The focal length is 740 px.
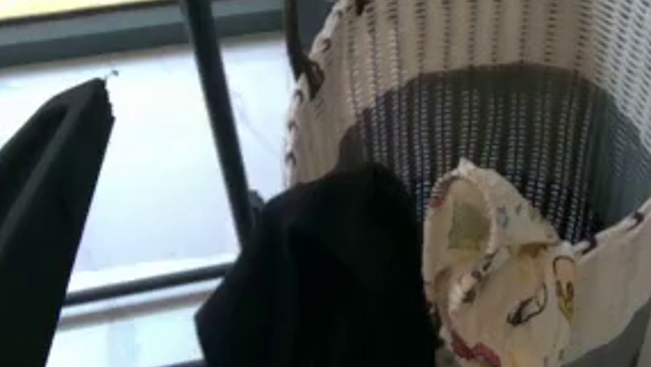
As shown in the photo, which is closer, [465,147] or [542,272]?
[542,272]

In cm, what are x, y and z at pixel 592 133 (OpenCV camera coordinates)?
(31.8, -6.1, 86.7)

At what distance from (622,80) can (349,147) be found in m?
0.314

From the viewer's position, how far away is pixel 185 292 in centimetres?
91.3

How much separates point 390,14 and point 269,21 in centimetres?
45.4

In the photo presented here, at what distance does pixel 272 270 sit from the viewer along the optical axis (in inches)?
19.96

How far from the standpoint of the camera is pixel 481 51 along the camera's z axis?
2.772ft

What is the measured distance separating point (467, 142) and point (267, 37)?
0.418 m

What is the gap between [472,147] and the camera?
908mm

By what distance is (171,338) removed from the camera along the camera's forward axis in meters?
0.876

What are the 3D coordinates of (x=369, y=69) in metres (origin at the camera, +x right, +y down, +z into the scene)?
(0.048, -0.124, 0.785)

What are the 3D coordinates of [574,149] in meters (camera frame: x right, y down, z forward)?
(0.308, -0.043, 0.902)

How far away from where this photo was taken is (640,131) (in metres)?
0.781

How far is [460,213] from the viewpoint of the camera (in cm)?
50.4

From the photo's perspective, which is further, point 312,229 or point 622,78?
point 622,78

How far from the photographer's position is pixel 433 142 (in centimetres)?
88.4

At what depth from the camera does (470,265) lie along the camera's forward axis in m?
0.498

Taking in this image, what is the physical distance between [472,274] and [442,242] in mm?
29

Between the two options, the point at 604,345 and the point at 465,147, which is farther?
the point at 465,147

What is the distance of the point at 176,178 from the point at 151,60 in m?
0.228

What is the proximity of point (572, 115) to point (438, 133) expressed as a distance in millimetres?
166
